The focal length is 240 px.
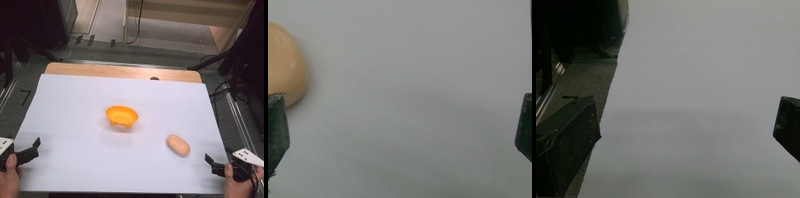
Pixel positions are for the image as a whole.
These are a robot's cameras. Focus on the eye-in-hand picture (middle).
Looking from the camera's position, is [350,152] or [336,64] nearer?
[350,152]

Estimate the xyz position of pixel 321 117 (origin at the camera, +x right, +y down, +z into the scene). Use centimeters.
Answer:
(-5.1, 1.2, 15.0)

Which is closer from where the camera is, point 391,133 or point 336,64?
point 391,133

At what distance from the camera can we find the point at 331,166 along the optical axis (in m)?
0.131

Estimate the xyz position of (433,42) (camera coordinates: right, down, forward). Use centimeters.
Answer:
(2.6, -4.6, 19.4)

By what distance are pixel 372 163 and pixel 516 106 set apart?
9.6cm

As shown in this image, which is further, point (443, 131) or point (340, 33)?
point (340, 33)

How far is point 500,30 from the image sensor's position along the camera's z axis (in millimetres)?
202

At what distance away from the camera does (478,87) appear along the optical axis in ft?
0.542

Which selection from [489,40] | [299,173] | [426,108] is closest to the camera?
[299,173]

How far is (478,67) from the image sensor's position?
0.579 ft

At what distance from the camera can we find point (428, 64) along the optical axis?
0.179m

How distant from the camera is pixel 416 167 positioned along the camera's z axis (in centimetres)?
13.1

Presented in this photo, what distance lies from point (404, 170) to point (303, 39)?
0.463 feet

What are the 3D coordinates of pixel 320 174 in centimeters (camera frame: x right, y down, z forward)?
(-4.4, 4.1, 12.8)

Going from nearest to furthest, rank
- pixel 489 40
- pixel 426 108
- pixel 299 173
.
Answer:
pixel 299 173 → pixel 426 108 → pixel 489 40

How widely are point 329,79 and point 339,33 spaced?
0.055 metres

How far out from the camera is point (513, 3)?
22.6cm

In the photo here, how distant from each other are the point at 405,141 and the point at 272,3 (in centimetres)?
20.9

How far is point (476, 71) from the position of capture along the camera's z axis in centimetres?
17.4

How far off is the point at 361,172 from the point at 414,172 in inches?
1.11

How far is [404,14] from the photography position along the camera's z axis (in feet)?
0.716

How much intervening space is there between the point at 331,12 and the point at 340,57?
0.067 metres
